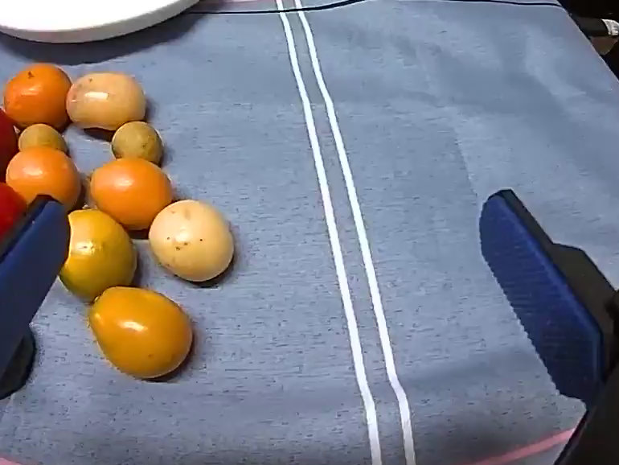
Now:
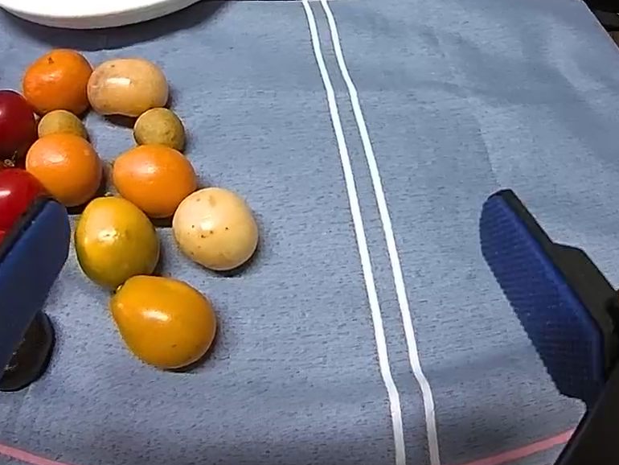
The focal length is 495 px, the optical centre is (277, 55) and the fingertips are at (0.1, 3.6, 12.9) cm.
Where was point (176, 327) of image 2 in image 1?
[152, 337]
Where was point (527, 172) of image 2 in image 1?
[504, 181]
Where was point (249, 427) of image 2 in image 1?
[226, 435]
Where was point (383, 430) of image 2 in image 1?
[359, 439]
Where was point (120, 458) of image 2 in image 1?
out of view
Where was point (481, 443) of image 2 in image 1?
[462, 450]
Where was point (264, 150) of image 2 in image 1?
[240, 161]
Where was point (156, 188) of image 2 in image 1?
[133, 200]
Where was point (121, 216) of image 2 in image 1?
[99, 228]
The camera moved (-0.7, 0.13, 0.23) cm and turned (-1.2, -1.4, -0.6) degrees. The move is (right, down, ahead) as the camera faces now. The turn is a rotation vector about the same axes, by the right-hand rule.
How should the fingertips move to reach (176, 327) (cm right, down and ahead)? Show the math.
In image 1: (152, 337)
Lens distortion: too large to triangulate
Depth: about 16.3 cm
Right of the camera: about -3.8 cm
Down from the camera: about 10.2 cm
Offset = (right, down, depth) - fingertips = (-3.8, 10.2, 16.3) - (0.1, 3.6, 12.9) = (-3.9, 6.6, 3.4) cm
Between the fingers? no
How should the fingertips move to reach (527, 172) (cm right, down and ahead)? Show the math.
In image 1: (504, 181)
Lens distortion: too large to triangulate
Depth: about 24.1 cm
Right of the camera: about 13.7 cm
Down from the camera: about 6.4 cm
Offset = (right, down, depth) - fingertips = (13.7, 6.4, 24.1) - (0.1, 3.6, 12.9) = (13.6, 2.8, 11.2) cm
Between the fingers? no
